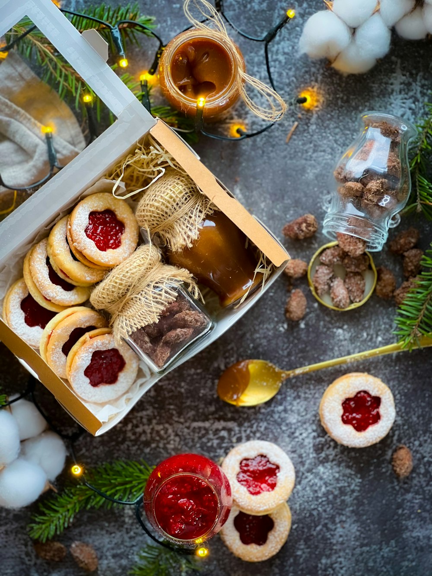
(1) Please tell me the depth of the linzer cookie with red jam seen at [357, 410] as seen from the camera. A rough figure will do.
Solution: 62 cm
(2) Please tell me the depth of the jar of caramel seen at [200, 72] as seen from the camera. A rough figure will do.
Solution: 57 cm
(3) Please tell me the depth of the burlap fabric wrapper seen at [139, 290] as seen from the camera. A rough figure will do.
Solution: 55 cm
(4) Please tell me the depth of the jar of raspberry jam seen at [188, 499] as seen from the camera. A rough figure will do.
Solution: 54 cm
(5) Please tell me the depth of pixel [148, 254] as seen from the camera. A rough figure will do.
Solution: 55 cm
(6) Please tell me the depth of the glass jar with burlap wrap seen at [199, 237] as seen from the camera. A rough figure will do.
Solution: 55 cm
